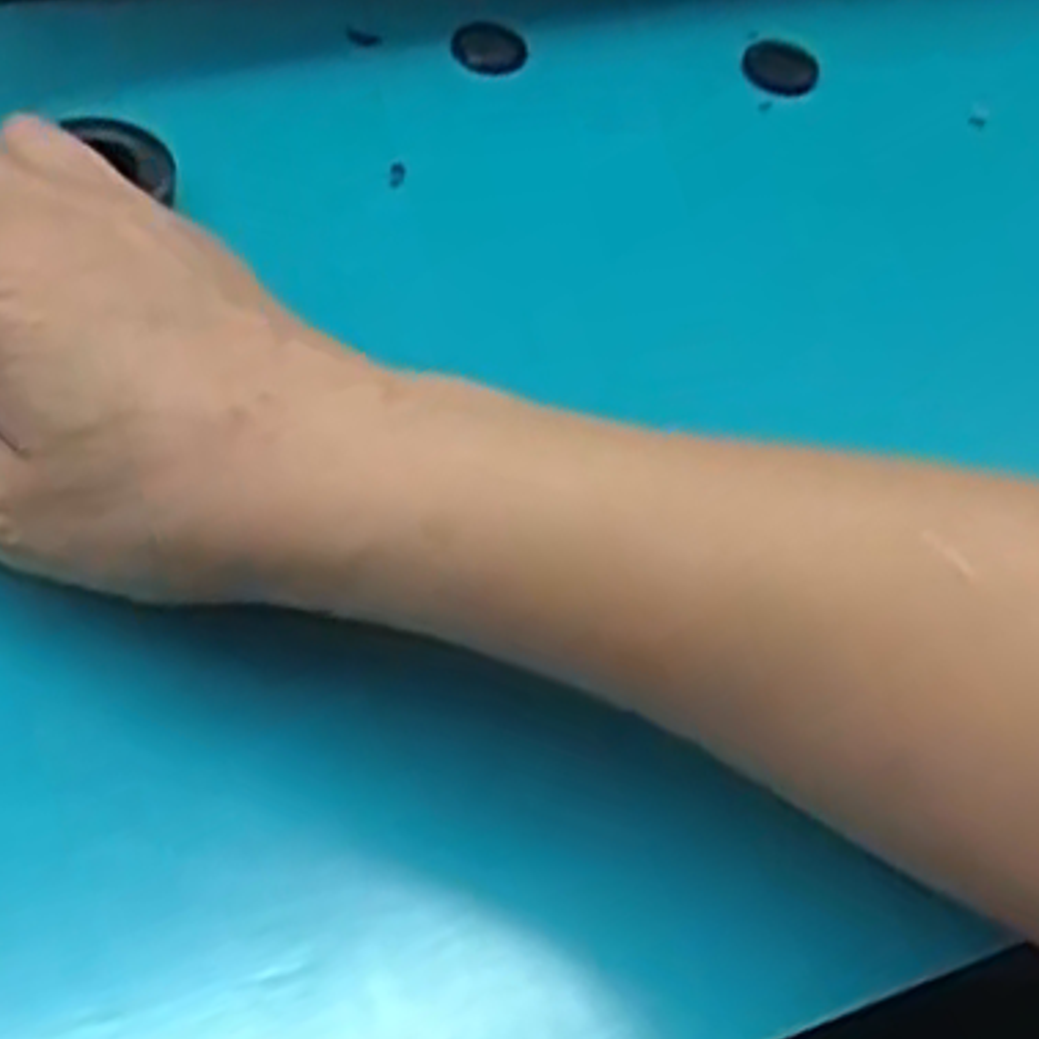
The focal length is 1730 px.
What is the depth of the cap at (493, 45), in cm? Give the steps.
Edges: (450, 49), (528, 49)
True span ≈ 2.2 cm
Span in pixels = 528 − 450 = 78 px
Distance from the camera = focal length × true span ÷ span in pixels = 1730 × 2.2 ÷ 78 = 48.8 cm
